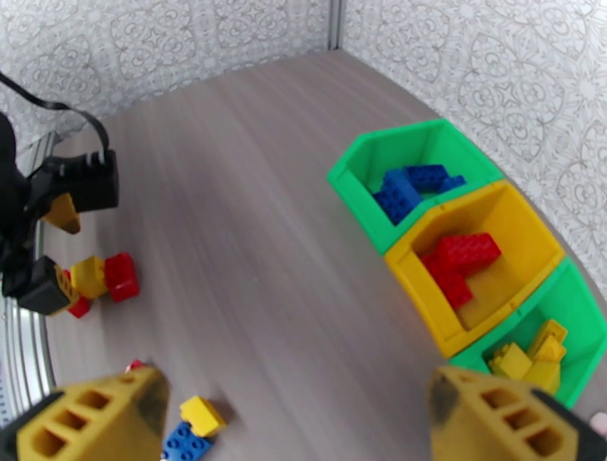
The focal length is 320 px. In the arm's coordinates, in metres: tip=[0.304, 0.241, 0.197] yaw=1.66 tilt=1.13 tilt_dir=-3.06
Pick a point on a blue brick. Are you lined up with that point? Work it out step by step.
Blue brick: pixel (426, 178)
Going straight down, the gripper lands at: (301, 421)
Error right in the image ≈ 0.165 m
Error up in the image ≈ 0.271 m
Image right, in the arm's axes = (cos(yaw), sin(yaw)) = (cos(1.66), sin(1.66)) = (-0.089, 0.996)
Image up, in the arm's axes = (-sin(yaw), cos(yaw)) = (-0.996, -0.089)
Move = error right × image right + error up × image up = 0.165 × (-0.089, 0.996) + 0.271 × (-0.996, -0.089) = (-0.285, 0.140) m
Goal = tip + move = (0.304, 0.241) + (-0.285, 0.140) = (0.019, 0.381) m
Length of the move = √((-0.285)² + 0.140²) = 0.318 m
Lined up (within 0.02 m)? 0.318 ≥ 0.02, so no
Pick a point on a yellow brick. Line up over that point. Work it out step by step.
Yellow brick: pixel (199, 412)
Going straight down, the gripper lands at: (301, 421)
Error right in the image ≈ -0.082 m
Error up in the image ≈ 0.001 m
Image right, in the arm's axes = (cos(yaw), sin(yaw)) = (cos(1.66), sin(1.66)) = (-0.089, 0.996)
Image up, in the arm's axes = (-sin(yaw), cos(yaw)) = (-0.996, -0.089)
Move = error right × image right + error up × image up = -0.082 × (-0.089, 0.996) + 0.001 × (-0.996, -0.089) = (0.006, -0.082) m
Goal = tip + move = (0.304, 0.241) + (0.006, -0.082) = (0.310, 0.159) m
Length of the move = √(0.006² + (-0.082)²) = 0.082 m
Lined up to begin with (within 0.02 m)? 0.082 ≥ 0.02, so no
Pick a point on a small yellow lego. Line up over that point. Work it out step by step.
Small yellow lego: pixel (508, 362)
Going straight down, the gripper lands at: (301, 421)
Error right in the image ≈ 0.198 m
Error up in the image ≈ 0.024 m
Image right, in the arm's axes = (cos(yaw), sin(yaw)) = (cos(1.66), sin(1.66)) = (-0.089, 0.996)
Image up, in the arm's axes = (-sin(yaw), cos(yaw)) = (-0.996, -0.089)
Move = error right × image right + error up × image up = 0.198 × (-0.089, 0.996) + 0.024 × (-0.996, -0.089) = (-0.042, 0.195) m
Goal = tip + move = (0.304, 0.241) + (-0.042, 0.195) = (0.262, 0.436) m
Length of the move = √((-0.042)² + 0.195²) = 0.199 m
Lined up to begin with (within 0.02 m)? 0.199 ≥ 0.02, so no
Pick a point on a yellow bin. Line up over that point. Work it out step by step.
Yellow bin: pixel (496, 208)
Going straight down, the gripper lands at: (301, 421)
Error right in the image ≈ 0.240 m
Error up in the image ≈ 0.206 m
Image right, in the arm's axes = (cos(yaw), sin(yaw)) = (cos(1.66), sin(1.66)) = (-0.089, 0.996)
Image up, in the arm's axes = (-sin(yaw), cos(yaw)) = (-0.996, -0.089)
Move = error right × image right + error up × image up = 0.240 × (-0.089, 0.996) + 0.206 × (-0.996, -0.089) = (-0.227, 0.221) m
Goal = tip + move = (0.304, 0.241) + (-0.227, 0.221) = (0.077, 0.462) m
Length of the move = √((-0.227)² + 0.221²) = 0.317 m
Lined up to begin with (within 0.02 m)? 0.317 ≥ 0.02, so no
